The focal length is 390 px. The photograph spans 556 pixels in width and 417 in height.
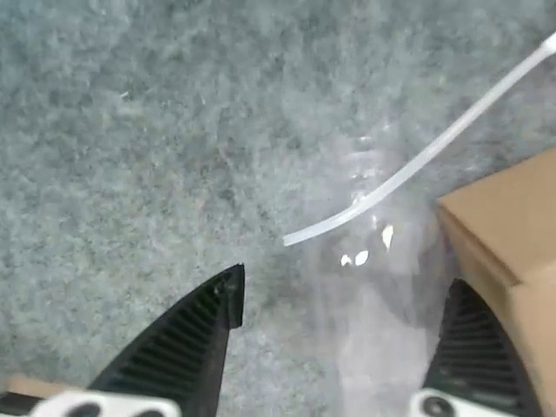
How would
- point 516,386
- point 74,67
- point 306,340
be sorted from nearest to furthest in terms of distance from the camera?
point 516,386
point 74,67
point 306,340

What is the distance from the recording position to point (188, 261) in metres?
0.154

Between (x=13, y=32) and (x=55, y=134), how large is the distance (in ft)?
0.105

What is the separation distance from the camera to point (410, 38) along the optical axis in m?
0.128

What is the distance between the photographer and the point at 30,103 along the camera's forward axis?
0.128 meters

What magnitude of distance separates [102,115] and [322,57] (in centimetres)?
7.5

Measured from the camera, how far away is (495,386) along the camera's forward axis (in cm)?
7.9

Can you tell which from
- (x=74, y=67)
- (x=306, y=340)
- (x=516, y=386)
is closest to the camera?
(x=516, y=386)

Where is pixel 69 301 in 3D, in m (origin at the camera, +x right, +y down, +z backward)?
(-0.082, 0.038, -0.158)

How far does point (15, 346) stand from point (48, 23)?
0.129 m

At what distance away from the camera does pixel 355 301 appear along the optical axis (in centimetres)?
16.4

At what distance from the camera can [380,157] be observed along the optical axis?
14.2 cm

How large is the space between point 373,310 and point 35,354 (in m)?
0.145

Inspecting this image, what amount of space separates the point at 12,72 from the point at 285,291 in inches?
4.80

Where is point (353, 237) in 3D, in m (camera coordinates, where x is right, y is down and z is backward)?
(0.030, 0.012, -0.153)

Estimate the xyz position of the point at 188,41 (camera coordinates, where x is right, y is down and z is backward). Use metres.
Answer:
(-0.027, -0.052, -0.124)

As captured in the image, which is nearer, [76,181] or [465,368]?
[465,368]

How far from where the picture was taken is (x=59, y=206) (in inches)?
5.59

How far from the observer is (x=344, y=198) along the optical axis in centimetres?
14.7

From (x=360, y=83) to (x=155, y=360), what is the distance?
103 millimetres

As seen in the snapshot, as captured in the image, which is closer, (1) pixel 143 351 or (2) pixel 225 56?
(1) pixel 143 351

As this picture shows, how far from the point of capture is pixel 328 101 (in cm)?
13.4
